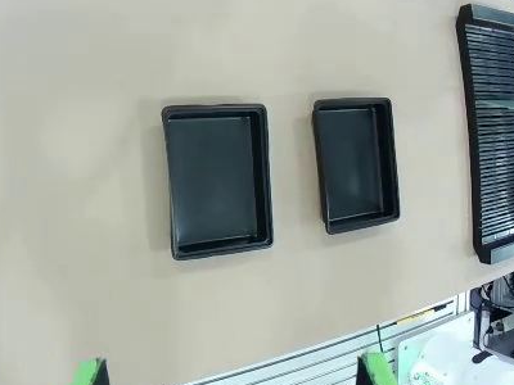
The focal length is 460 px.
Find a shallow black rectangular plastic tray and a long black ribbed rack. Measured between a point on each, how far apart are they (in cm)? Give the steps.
Shallow black rectangular plastic tray: pixel (351, 127), depth ≈ 67.1 cm
Long black ribbed rack: pixel (487, 31), depth ≈ 73.1 cm
Difference in the image plane ≈ 37.5 cm
Depth difference = 73.1 − 67.1 = 6.0 cm
Straight-line distance = √(difference in the image plane² + depth difference²) = √(37.5² + 6.0²) = 38.0 cm
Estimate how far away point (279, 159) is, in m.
0.637
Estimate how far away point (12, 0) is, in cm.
48.1
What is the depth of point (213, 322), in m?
0.634
